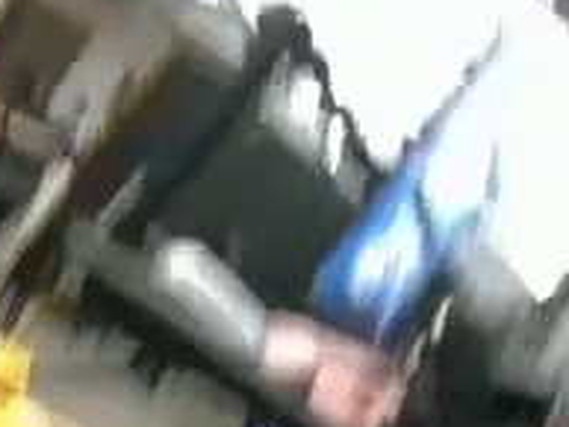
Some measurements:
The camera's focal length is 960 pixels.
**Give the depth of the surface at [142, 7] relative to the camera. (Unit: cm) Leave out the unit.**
486.5

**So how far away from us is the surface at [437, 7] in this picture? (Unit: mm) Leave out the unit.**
4047

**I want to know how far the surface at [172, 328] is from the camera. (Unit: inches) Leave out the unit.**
46.1

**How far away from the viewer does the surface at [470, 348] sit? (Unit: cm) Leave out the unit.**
64.7

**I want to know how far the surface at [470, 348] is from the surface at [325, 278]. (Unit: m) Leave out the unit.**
0.502

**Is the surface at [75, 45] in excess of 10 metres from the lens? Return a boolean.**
false

